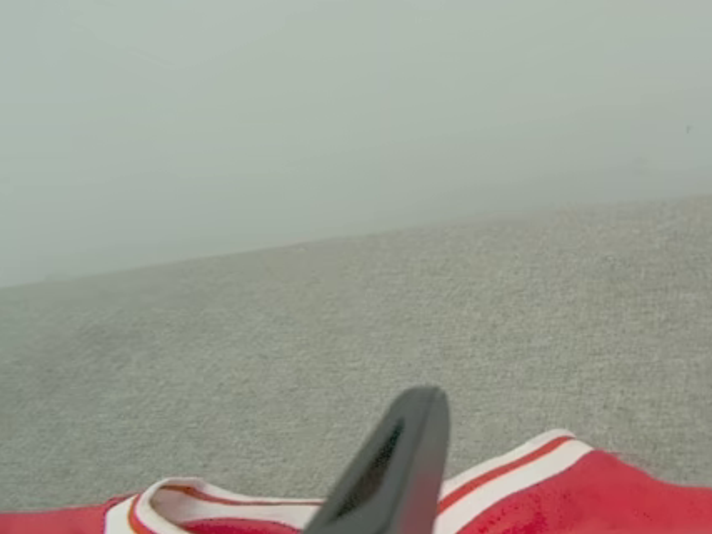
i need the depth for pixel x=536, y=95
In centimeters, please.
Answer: 58.4cm
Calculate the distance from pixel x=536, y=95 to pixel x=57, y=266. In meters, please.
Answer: 0.503m
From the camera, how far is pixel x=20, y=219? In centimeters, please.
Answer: 85.1cm
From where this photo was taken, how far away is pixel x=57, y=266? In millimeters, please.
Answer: 870mm
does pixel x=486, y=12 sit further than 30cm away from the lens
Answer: yes
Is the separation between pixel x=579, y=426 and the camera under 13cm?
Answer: no
